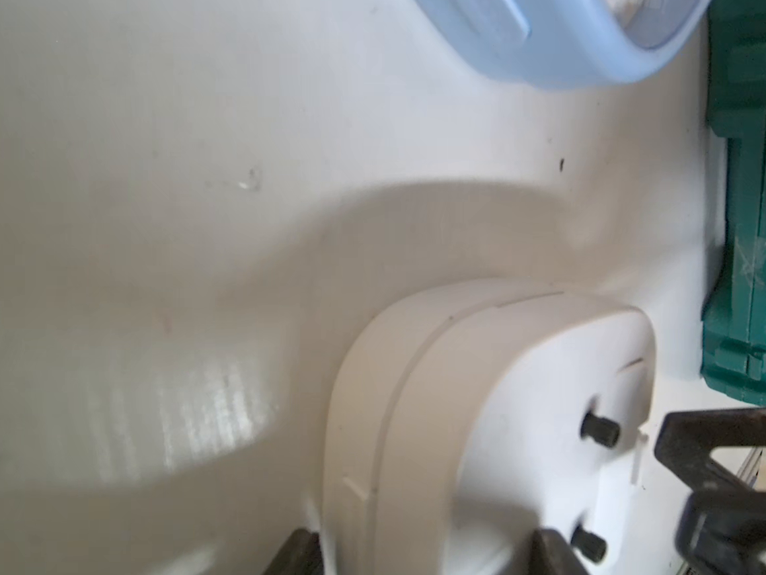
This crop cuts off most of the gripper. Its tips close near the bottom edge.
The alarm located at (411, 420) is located 3.4 centimetres from the end effector's fingertips.
